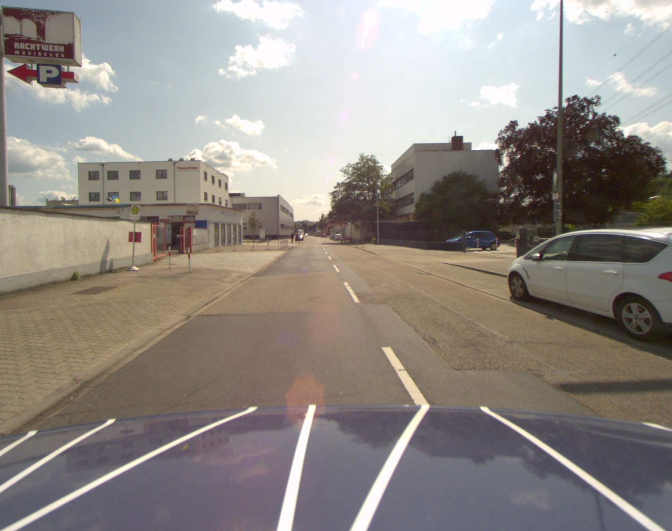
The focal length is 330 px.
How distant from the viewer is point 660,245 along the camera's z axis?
4938 millimetres

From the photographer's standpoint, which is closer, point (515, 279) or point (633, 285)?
point (633, 285)

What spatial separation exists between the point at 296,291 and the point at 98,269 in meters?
7.31

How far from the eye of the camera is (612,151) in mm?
32650

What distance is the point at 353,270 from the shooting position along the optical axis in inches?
582

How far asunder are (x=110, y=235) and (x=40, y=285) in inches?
165

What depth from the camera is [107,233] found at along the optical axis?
11.8 metres

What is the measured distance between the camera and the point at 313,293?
922 cm

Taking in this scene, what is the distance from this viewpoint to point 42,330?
17.6 feet

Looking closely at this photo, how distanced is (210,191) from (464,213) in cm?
4181

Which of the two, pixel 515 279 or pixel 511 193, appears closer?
pixel 515 279

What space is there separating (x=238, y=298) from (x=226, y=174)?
68.4 meters

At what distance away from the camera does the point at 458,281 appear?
11747 mm

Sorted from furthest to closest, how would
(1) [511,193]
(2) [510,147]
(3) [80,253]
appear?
(1) [511,193], (2) [510,147], (3) [80,253]

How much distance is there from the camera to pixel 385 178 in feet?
187

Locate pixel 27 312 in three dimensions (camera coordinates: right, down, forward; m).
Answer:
(-6.20, 0.94, 6.36)

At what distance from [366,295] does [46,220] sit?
28.9 ft

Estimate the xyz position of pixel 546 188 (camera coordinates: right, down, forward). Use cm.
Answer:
(2155, -809, 3574)

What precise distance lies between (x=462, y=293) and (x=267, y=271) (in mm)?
9472

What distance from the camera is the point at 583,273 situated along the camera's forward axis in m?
6.02

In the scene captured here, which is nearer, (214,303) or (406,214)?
(214,303)

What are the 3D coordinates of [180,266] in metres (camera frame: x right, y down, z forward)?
(-7.91, 0.02, 16.45)

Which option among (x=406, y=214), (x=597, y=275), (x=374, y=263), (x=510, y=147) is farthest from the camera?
(x=406, y=214)
